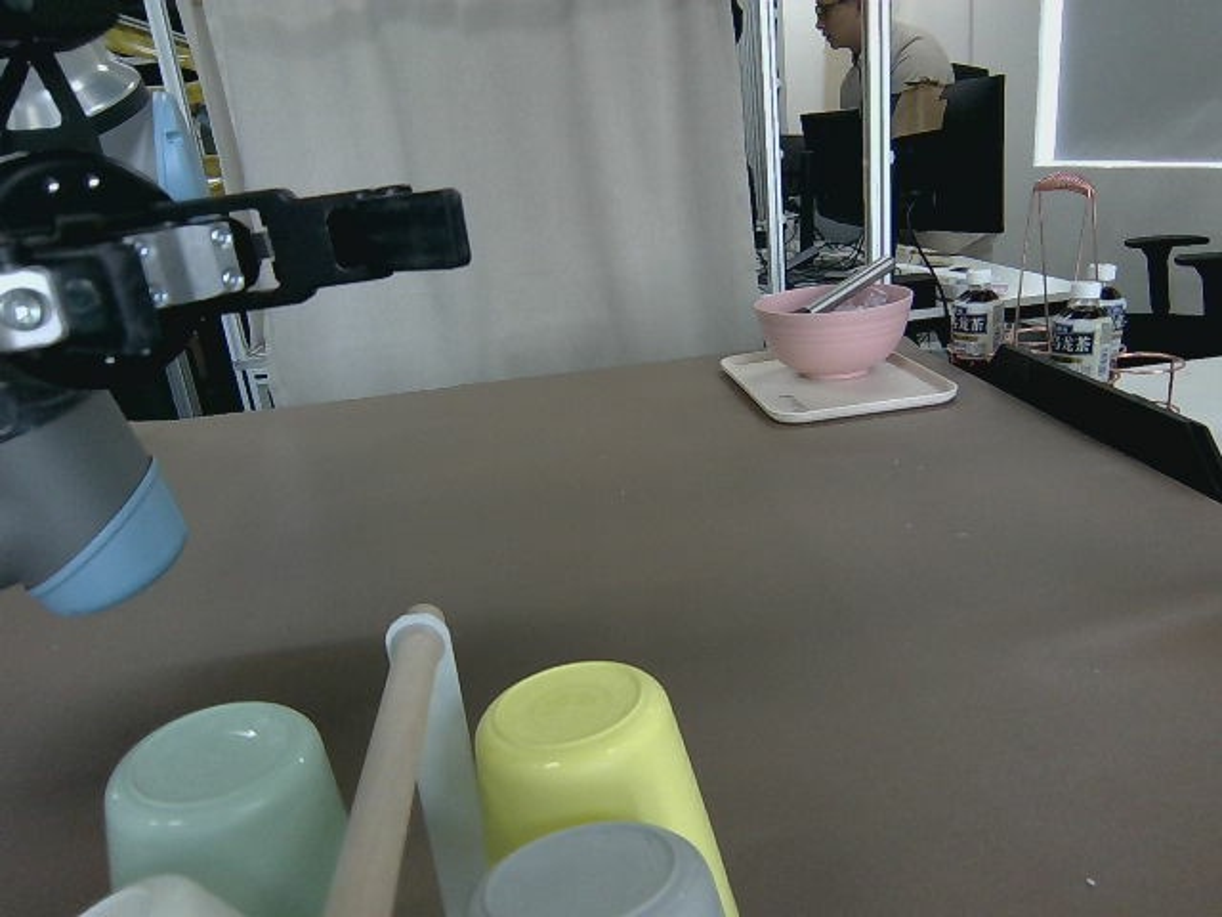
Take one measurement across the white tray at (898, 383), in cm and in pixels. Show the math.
True span ≈ 24.9 cm
Opposite edges: (741, 387), (955, 390)
Apparent span = √((955 − 741)² + (390 − 387)²) = 214 px
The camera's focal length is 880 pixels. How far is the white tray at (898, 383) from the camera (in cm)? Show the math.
Distance = focal length × true span ÷ apparent span = 880 × 24.9 ÷ 214 = 102.4 cm
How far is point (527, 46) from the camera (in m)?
1.748
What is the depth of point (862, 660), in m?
0.539
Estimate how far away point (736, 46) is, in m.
1.774
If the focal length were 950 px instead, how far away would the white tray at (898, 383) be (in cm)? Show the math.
Distance = focal length × true span ÷ apparent span = 950 × 24.9 ÷ 214 = 110.5 cm
